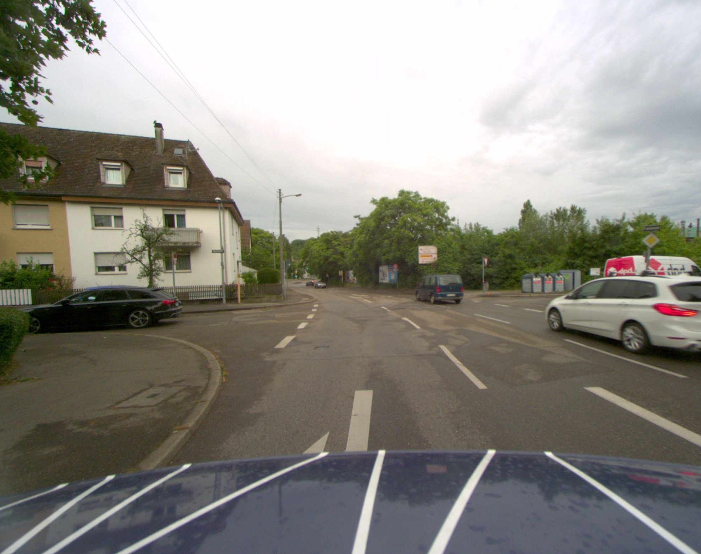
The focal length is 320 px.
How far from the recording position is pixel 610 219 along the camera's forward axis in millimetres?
29482

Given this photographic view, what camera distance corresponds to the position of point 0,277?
60.5ft

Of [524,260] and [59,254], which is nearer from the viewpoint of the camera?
[59,254]

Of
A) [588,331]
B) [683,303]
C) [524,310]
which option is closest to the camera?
[683,303]

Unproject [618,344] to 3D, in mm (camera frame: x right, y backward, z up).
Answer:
(5834, -6390, -1440)

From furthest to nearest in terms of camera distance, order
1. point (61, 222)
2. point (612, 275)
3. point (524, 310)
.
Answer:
1. point (61, 222)
2. point (612, 275)
3. point (524, 310)

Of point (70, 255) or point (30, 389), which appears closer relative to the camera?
point (30, 389)

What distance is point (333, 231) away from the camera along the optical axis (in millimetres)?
72243

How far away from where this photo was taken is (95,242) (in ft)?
73.1

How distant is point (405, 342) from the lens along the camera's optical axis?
8.51 m

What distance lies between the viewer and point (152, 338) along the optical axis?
1087 centimetres

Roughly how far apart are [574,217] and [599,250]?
278 inches

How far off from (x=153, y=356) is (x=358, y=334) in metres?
5.25

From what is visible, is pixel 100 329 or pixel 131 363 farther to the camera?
pixel 100 329

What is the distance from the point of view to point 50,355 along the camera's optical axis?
7.99m

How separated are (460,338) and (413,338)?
132cm

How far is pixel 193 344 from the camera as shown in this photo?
946 centimetres

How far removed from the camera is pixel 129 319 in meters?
12.1

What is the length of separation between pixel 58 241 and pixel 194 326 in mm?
15464

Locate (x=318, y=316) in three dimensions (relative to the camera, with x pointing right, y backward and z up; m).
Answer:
(-1.37, -15.58, -1.86)

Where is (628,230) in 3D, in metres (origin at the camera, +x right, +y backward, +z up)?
(26.69, -28.44, 4.42)

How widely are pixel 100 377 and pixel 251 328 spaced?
20.2ft

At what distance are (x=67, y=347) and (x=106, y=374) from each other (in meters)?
3.85
